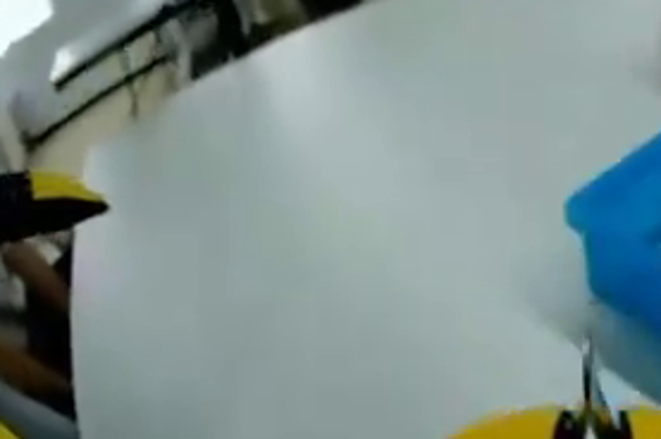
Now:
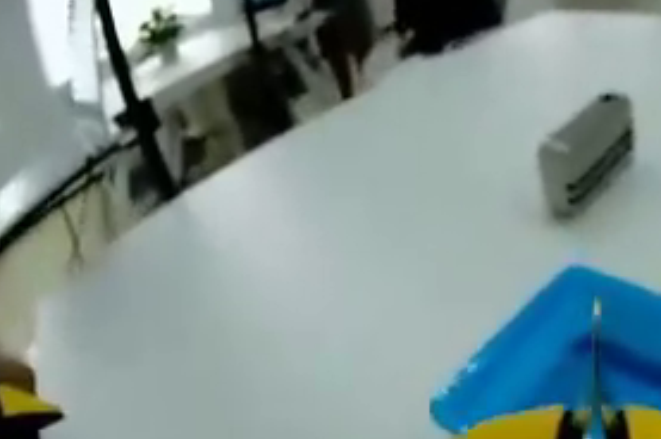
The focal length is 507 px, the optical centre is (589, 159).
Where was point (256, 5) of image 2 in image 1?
out of view
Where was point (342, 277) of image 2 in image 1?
[441, 118]
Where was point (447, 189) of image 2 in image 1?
[555, 51]
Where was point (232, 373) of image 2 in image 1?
[306, 202]
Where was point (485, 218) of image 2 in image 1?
[597, 77]
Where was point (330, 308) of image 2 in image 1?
[426, 144]
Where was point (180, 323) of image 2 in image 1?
[248, 158]
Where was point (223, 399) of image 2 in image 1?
[291, 228]
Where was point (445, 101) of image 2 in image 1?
out of view
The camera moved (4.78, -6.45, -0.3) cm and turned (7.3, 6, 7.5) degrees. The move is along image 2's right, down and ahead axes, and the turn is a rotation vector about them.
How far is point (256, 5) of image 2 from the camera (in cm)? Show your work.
Same point in image 1: out of view, so can't triangulate
Estimated depth ≈ 139.8 cm
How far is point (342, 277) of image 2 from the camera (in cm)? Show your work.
Same point in image 1: (441, 118)
Lens distortion: too large to triangulate
Estimated depth ≈ 37.9 cm
